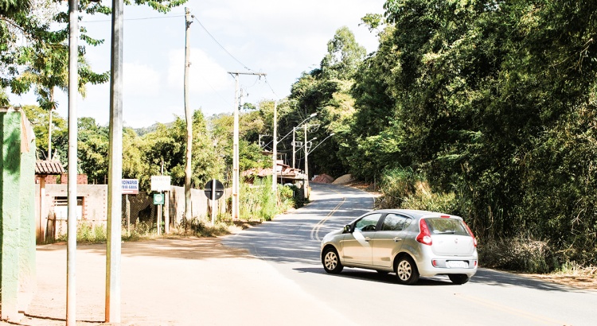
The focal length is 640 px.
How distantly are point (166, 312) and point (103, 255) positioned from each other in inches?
419

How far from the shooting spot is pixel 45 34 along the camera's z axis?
16.9 meters

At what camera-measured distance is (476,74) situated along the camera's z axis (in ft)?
77.5

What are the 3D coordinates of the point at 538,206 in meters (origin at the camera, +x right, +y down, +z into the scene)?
(6.98, 1.26, 18.62)

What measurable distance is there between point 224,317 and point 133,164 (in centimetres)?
3342

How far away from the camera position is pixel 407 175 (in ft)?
131

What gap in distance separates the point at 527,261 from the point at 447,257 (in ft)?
17.1

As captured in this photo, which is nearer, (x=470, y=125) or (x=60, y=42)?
(x=60, y=42)

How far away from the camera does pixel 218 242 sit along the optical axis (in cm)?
2653

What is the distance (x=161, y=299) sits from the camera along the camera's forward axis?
10.9 meters

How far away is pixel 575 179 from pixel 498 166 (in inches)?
151

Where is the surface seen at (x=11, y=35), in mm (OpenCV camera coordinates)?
(-7495, -3337, 16719)

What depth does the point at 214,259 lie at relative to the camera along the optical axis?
18.9m

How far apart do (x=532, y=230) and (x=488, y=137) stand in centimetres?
359

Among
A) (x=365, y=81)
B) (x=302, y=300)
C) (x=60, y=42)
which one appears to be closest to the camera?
(x=302, y=300)

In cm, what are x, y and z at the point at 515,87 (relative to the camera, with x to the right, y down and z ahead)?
(650, -225, 1917)

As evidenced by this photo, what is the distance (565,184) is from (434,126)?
26.6 ft

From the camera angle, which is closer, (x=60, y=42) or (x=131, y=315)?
(x=131, y=315)

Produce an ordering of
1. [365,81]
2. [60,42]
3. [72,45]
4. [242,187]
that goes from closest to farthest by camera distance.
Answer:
[72,45], [60,42], [242,187], [365,81]

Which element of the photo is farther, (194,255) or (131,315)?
(194,255)

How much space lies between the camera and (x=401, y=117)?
27.3 m

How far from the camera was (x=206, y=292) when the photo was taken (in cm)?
1191

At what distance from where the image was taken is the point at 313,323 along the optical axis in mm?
8914
